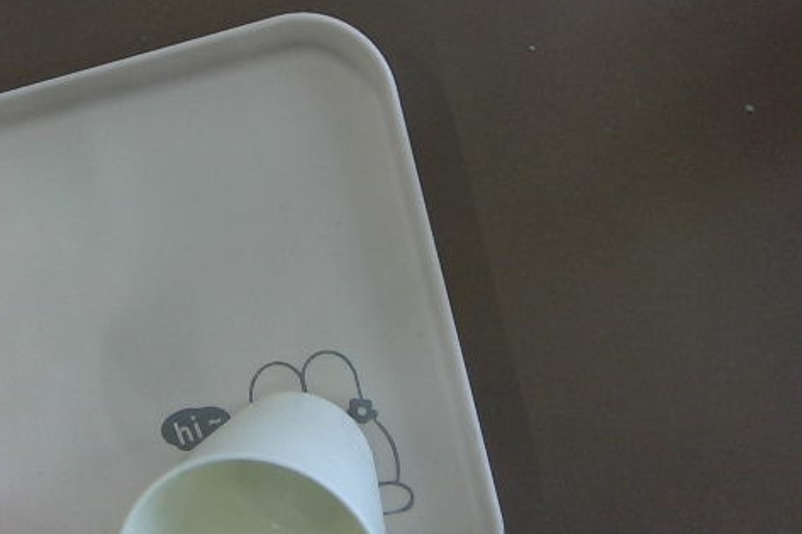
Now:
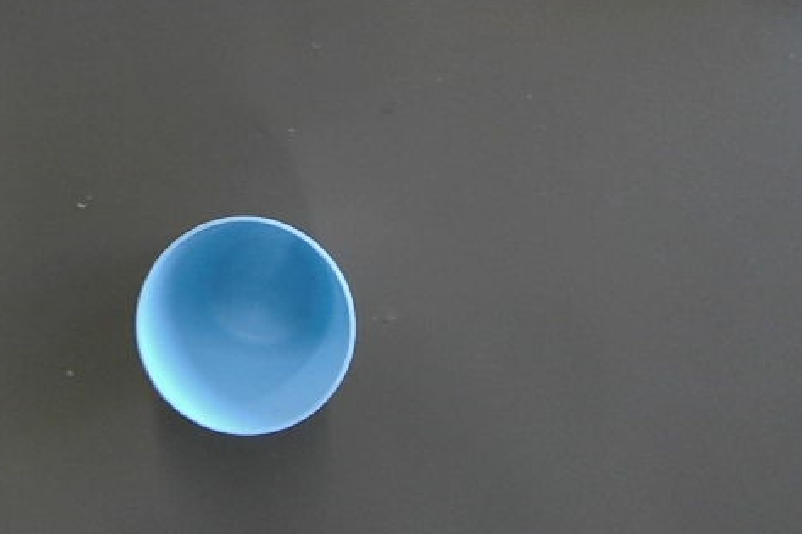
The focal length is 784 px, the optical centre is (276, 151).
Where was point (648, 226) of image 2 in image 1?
out of view
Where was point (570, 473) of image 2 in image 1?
out of view
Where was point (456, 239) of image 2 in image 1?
out of view
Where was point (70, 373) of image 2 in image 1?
[747, 110]
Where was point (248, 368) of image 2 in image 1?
out of view
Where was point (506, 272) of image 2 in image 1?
out of view
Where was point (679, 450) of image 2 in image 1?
out of view
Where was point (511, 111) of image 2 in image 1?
out of view
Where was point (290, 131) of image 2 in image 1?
out of view
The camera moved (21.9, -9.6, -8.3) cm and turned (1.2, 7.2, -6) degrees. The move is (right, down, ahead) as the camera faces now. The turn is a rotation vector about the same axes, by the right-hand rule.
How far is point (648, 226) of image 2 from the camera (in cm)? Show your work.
In image 1: out of view, so can't triangulate
Depth ≈ 34.6 cm
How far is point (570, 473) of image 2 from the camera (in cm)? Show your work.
In image 1: out of view, so can't triangulate
Depth ≈ 34.7 cm
